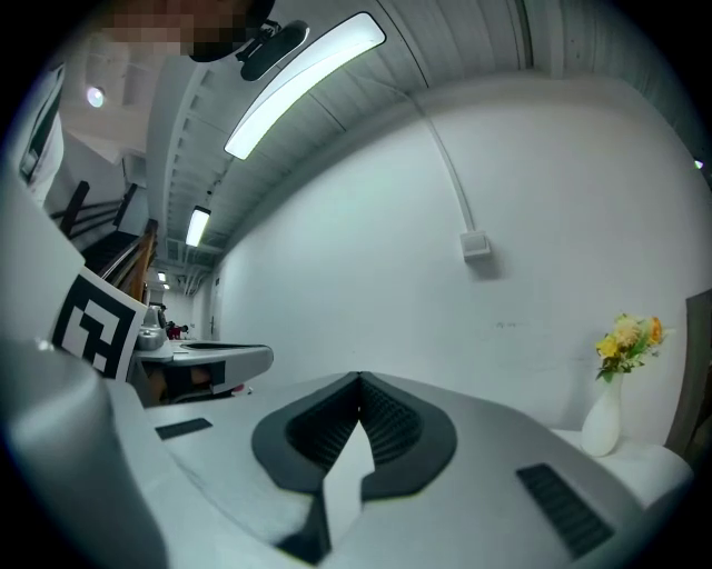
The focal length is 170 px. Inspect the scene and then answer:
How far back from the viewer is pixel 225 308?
208.0 centimetres

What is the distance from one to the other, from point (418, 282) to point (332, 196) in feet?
2.632

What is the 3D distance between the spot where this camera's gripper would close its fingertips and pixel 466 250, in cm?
54.5

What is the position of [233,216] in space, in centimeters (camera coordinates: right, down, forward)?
(-192.1, -106.9, 212.5)

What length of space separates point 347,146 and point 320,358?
144.1 cm

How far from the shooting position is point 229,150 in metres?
0.832

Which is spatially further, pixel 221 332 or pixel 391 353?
pixel 221 332

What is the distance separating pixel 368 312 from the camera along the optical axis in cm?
70.6

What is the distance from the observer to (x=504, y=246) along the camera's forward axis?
44.4 centimetres

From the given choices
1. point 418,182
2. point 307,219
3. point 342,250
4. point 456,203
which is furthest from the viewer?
point 307,219

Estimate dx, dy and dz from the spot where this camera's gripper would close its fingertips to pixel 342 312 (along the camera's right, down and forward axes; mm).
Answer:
(-69, 78, 684)

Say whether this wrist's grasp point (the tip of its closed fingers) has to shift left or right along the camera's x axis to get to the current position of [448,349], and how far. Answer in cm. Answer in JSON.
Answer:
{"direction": "right", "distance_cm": 31.0}

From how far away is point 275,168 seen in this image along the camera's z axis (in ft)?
4.798

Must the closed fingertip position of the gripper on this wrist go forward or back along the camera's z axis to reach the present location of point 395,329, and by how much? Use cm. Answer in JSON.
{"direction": "forward", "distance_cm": 51.8}

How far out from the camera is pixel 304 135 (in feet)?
3.739

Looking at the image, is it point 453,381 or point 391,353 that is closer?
point 453,381

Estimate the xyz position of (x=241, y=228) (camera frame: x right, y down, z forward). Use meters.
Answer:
(-1.780, -0.878, 2.204)

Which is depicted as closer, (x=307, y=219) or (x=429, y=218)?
(x=429, y=218)

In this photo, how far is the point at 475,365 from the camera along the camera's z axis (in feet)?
1.447

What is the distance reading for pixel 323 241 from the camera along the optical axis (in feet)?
3.172

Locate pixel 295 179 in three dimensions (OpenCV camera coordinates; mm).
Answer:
(-605, -1025, 1408)

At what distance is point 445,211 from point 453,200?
0.058 meters

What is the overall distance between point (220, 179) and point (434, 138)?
217.2 cm

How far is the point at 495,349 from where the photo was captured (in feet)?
1.365

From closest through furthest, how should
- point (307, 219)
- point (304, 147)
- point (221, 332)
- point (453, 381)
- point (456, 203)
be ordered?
point (453, 381)
point (456, 203)
point (307, 219)
point (304, 147)
point (221, 332)

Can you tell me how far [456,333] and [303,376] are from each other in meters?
0.837

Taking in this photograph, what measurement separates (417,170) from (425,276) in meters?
0.516
